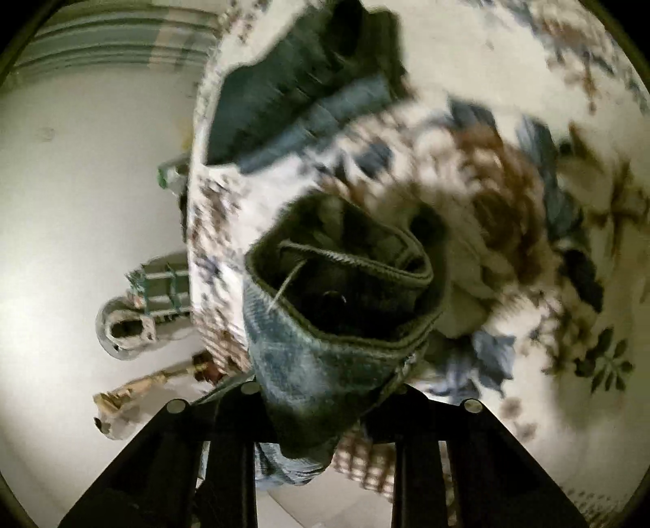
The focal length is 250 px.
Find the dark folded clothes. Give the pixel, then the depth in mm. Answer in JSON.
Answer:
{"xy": [293, 81], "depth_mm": 216}

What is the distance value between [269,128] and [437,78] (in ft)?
0.713

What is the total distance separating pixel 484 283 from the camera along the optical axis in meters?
0.183

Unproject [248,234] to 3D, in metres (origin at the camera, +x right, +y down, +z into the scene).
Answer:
(-0.147, -0.080, 0.462)

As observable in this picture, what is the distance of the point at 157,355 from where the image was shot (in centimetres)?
150.5

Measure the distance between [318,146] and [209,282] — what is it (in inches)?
20.78

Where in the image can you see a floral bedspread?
[549,102]

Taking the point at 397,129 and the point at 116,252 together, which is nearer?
the point at 397,129

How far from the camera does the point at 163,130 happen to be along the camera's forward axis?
143.9 cm

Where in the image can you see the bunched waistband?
[341,284]

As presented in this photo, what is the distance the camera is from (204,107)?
0.689 meters

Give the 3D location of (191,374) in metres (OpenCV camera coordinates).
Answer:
(-1.066, 0.790, 1.687)

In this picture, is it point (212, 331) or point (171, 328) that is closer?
point (212, 331)

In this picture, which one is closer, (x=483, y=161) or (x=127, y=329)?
(x=483, y=161)

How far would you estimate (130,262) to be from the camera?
1.448 metres

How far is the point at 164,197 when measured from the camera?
5.162 ft

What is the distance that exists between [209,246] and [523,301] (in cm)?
68.9

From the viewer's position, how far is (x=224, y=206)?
0.538 m

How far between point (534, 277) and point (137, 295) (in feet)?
5.568

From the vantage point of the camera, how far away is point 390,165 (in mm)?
237
